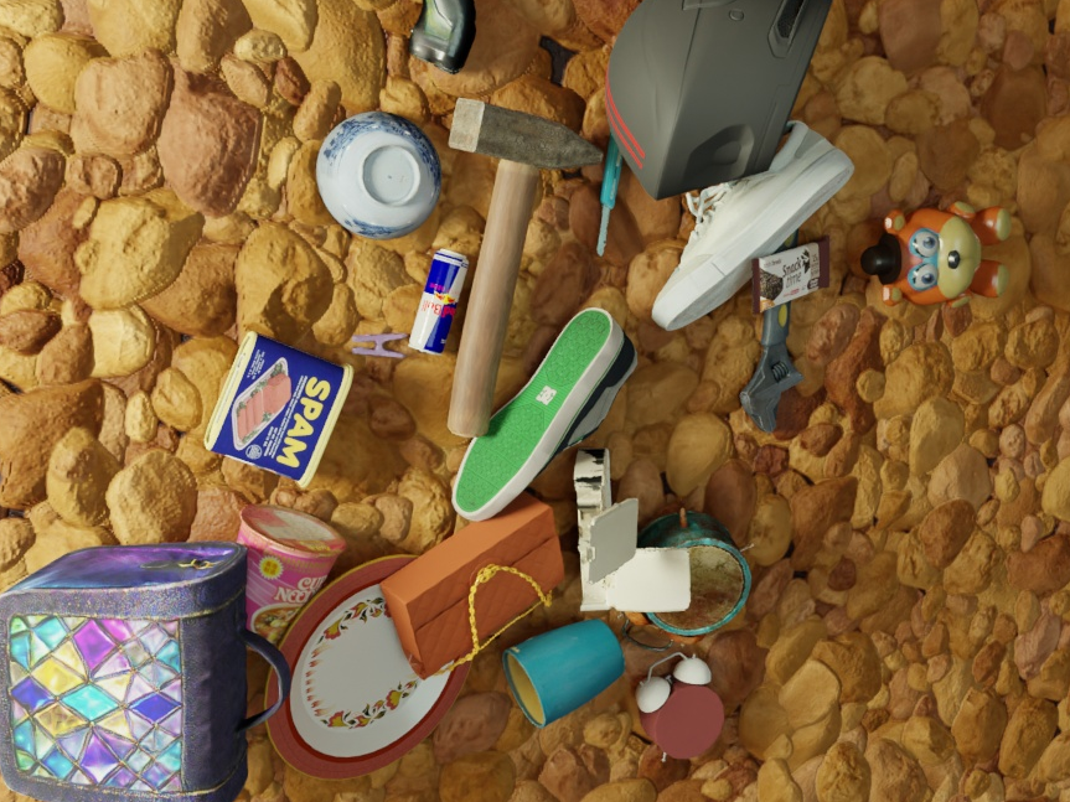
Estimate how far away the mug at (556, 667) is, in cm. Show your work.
Edges: (512, 694), (619, 641)
True size ≈ 12.1 cm
Size in the image = √((619 − 512)² + (694 − 641)²) = 119 px
Focal length ≈ 1140 px
Distance = focal length × true size / size in the image = 1140 × 12.1 / 119 = 115.9 cm
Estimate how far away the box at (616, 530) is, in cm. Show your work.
Edges: (605, 449), (605, 610)
True size ≈ 15.1 cm
Size in the image = 610 − 449 = 161 px
Distance = focal length × true size / size in the image = 1140 × 15.1 / 161 = 106.9 cm
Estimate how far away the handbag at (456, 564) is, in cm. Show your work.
Edges: (398, 635), (558, 533)
True size ≈ 18.0 cm
Size in the image = √((558 − 398)² + (635 − 533)²) = 190 px
Distance = focal length × true size / size in the image = 1140 × 18.0 / 190 = 108.0 cm
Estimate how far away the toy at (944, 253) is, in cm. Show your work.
Edges: (860, 266), (1003, 266)
True size ≈ 15.2 cm
Size in the image = 1003 − 860 = 143 px
Distance = focal length × true size / size in the image = 1140 × 15.2 / 143 = 121.2 cm
